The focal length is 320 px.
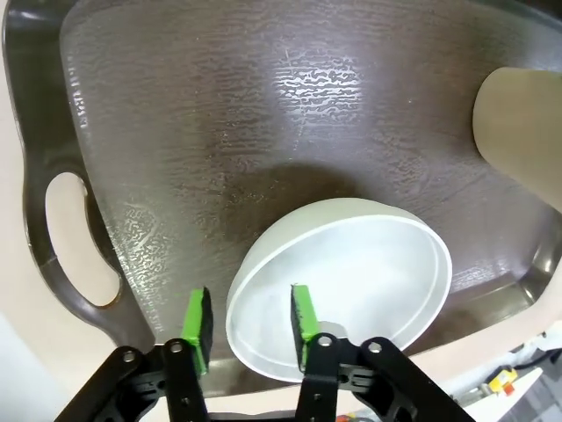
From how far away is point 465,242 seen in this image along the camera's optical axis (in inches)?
8.24

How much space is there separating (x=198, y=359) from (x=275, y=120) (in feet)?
0.360

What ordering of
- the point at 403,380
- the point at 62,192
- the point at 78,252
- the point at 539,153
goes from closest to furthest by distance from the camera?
the point at 403,380
the point at 539,153
the point at 62,192
the point at 78,252

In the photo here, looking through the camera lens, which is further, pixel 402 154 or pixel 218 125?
pixel 402 154

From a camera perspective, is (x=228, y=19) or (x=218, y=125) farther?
(x=218, y=125)

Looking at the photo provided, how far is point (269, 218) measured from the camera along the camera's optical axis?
0.174 m

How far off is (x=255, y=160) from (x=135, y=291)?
11.3 centimetres

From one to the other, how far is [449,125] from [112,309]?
0.754ft

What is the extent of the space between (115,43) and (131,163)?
0.060 m

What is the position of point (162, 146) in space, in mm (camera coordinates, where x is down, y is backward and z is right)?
(-35, -146, -54)

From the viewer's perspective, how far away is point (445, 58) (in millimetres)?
140

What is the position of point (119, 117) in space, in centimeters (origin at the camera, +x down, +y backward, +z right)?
(-4.8, -13.5, -7.4)

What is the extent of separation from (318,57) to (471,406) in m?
1.093

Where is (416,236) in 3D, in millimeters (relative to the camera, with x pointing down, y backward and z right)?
(9, -154, 74)

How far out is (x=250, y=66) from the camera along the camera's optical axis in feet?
0.438

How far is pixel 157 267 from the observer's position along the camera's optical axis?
0.589ft

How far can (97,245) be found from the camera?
0.163 meters

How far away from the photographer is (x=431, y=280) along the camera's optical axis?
0.162 metres

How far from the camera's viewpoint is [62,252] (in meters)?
0.159

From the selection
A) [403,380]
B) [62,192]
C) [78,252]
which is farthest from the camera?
[78,252]

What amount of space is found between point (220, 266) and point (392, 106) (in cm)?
13.2

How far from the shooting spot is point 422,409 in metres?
0.071

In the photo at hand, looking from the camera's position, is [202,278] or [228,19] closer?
[228,19]
